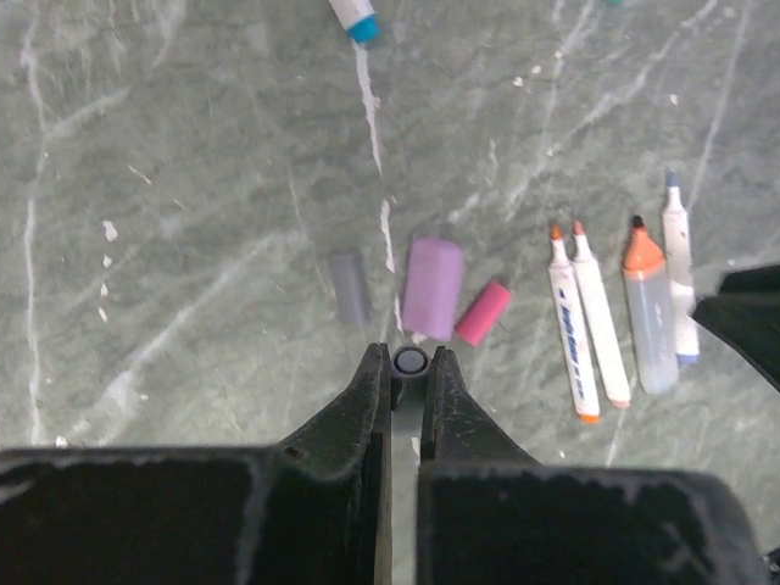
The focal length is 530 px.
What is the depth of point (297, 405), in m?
0.227
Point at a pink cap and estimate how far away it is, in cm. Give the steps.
Position in the image: (483, 313)
Opposite edges: (464, 338), (503, 286)
Size in the image = √((503 − 464)² + (338 − 286)²) = 65 px
Actual size ≈ 3.0 cm
Distance from the camera = focal length × actual size / size in the image = 530 × 3.0 / 65 = 24.5 cm
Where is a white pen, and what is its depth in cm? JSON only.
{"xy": [588, 267], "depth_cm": 26.1}
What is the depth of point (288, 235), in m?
0.208
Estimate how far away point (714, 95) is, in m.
0.279
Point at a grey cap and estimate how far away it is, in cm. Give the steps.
Position in the image: (346, 261)
Opposite edges: (344, 253), (357, 326)
Size in the image = √((357 − 344)² + (326 − 253)²) = 74 px
Actual size ≈ 3.2 cm
Distance from the camera = focal length × actual size / size in the image = 530 × 3.2 / 74 = 22.9 cm
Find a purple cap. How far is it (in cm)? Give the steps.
Position in the image: (433, 267)
Opposite edges: (427, 335), (439, 239)
Size in the image = √((439 − 427)² + (335 − 239)²) = 97 px
Actual size ≈ 4.0 cm
Distance from the camera = focal length × actual size / size in the image = 530 × 4.0 / 97 = 21.9 cm
